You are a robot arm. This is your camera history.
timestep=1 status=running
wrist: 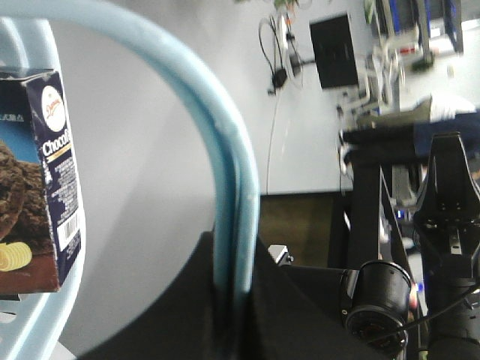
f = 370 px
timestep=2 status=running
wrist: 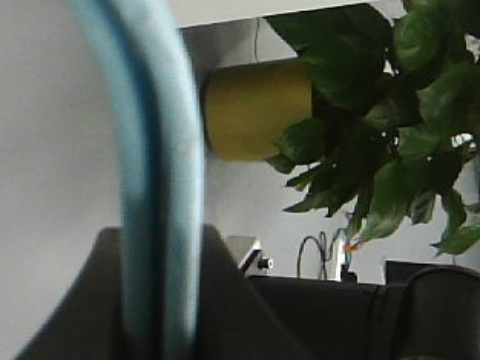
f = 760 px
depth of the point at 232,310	0.09 metres
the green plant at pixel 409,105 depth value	1.80 metres
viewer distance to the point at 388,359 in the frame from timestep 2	0.44 metres
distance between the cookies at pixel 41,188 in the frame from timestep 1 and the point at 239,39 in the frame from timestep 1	2.06 metres
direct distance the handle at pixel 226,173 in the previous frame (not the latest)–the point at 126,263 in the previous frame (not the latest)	1.48 metres
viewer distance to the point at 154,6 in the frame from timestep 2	0.08 metres
